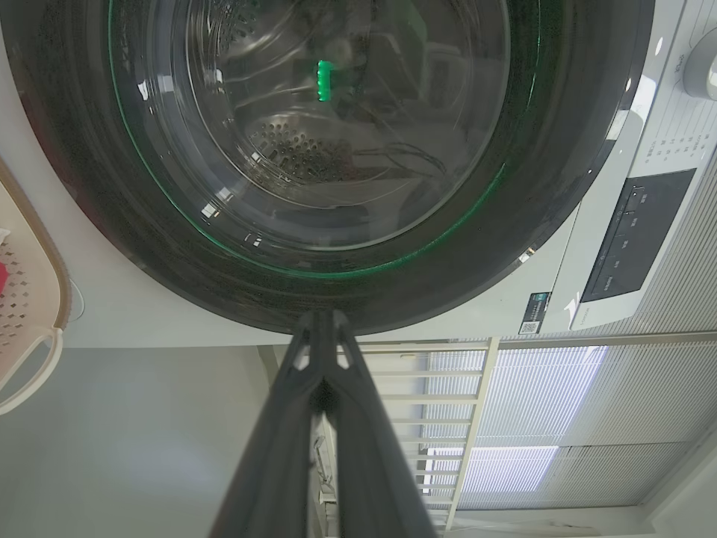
The estimated distance from the dotted drum located at 292,149 to the surface at 361,273 is fifteen centimetres.
From the lens, the dotted drum located at 292,149 is about thirty-nine centimetres away.
From the lens, the surface at 576,149 is about thirty-two centimetres away.
The image puts the surface at 629,25 at a depth of twenty-eight centimetres.
A string stretched from the surface at 629,25 to the surface at 361,279 would measure twenty-nine centimetres.
Of the surface at 213,408 and the surface at 361,279, the camera is farther from the surface at 213,408.
Looking through the camera, the surface at 361,273 is about forty centimetres away.
The surface at 54,201 appears at a camera distance of thirty-seven centimetres.
